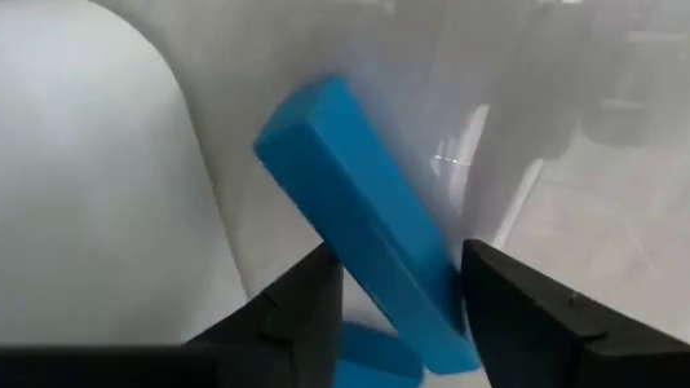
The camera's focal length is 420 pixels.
**Estimate the camera's range to the surface at 614,73. In centimeters, please. Tell me briefly.**
Somewhere near 8.4 cm.

**Looking from the camera, how much further away is the surface at 292,58 than the surface at 283,336 (centimeters)? Tell me briefly.**
Approximately 3.0 cm.

**How far would I have to move to get from the blue bar-shaped block at 363,198 to the surface at 614,73 in a straight line (centimeters)? Tell me briefly.**
Straight line: 5.7 cm.

**How far apart, point to point, are the surface at 283,336 and the surface at 536,7 (centimeters)? Tell me briefly.**
7.7 cm

**Quick one: depth of the blue bar-shaped block at 363,198 (centimeters)? Tell me briefly.**
8.5 cm, roughly.

**Can you measure the surface at 292,58 to the surface at 209,157 (centimeters)? Tell me briefly.**
Straight line: 3.6 cm.

**From the camera, how far is the surface at 536,7 (centimeters)? Tell me briefly.**
Somewhere near 8.1 cm.

